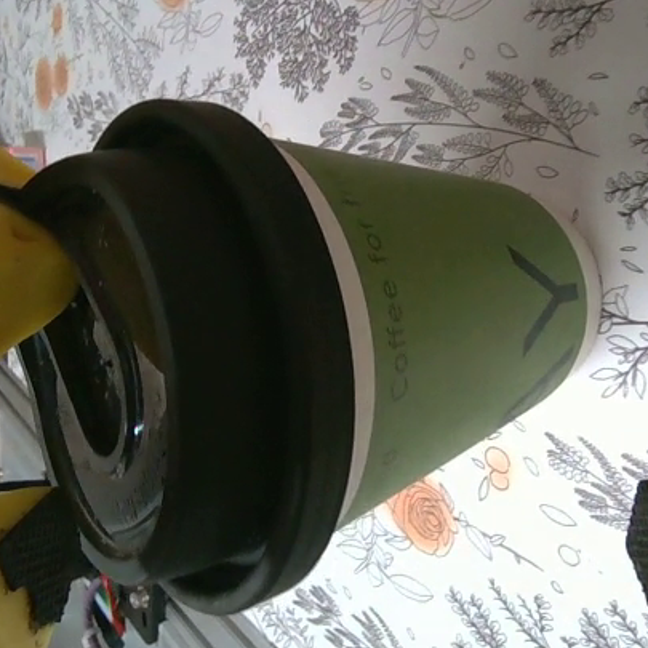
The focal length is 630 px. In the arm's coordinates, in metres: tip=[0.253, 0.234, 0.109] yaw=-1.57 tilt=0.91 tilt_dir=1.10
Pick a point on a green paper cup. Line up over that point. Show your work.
Green paper cup: at (471, 293)
Spot straight below the gripper: (355, 512)
Offset right in the image ≈ -0.001 m
Offset up in the image ≈ 0.031 m
Image right, in the arm's axes = (cos(yaw), sin(yaw)) = (cos(-1.57), sin(-1.57)) = (0.001, -1.000)
Image up, in the arm's axes = (-sin(yaw), cos(yaw)) = (1.000, 0.001)
Move = offset right × image right + offset up × image up = -0.001 × (0.001, -1.000) + 0.031 × (1.000, 0.001) = (0.031, 0.001) m
Goal = tip + move = (0.253, 0.234) + (0.031, 0.001) = (0.284, 0.235) m
Distance to move = √(0.031² + 0.001²) = 0.031 m
Lined up already (within 0.02 m)? 0.031 ≥ 0.02, so no
